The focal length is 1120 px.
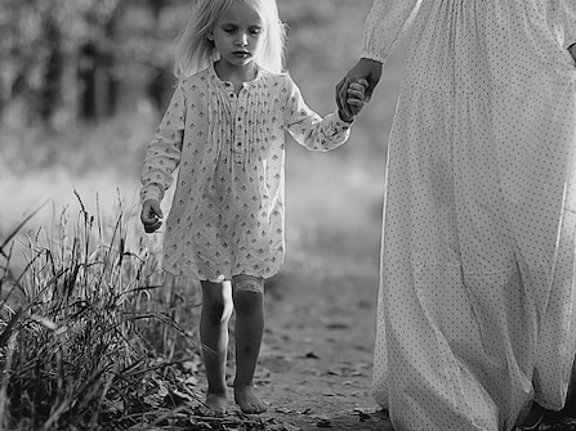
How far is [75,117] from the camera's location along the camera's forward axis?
49.7 ft

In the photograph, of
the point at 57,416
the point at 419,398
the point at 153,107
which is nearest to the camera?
the point at 57,416

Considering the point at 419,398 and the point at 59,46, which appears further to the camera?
the point at 59,46

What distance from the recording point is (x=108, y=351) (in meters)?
3.76

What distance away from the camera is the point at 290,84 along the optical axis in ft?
13.5

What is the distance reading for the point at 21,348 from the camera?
11.4ft

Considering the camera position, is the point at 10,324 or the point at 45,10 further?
the point at 45,10

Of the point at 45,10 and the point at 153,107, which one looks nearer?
the point at 45,10

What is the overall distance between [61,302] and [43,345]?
0.21m

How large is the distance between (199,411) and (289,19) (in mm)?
14393

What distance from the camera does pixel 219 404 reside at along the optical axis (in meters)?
3.97

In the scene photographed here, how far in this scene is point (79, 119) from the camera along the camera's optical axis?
15915 millimetres

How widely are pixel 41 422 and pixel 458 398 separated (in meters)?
1.30

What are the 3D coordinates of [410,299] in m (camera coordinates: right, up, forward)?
(0.40, -0.27, 3.70)

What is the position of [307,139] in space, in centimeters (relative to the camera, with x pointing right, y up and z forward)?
(7, 27, 402)

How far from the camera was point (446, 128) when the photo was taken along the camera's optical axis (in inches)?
146

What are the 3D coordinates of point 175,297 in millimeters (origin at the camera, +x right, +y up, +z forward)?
(-486, -357, 4869)

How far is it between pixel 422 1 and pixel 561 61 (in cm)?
54

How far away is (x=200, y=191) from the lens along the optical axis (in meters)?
3.97

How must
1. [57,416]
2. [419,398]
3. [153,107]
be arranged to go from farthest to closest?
[153,107] → [419,398] → [57,416]

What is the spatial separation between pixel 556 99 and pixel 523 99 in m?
0.10

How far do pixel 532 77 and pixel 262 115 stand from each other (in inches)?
38.1

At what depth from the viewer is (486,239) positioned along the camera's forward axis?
12.0 ft
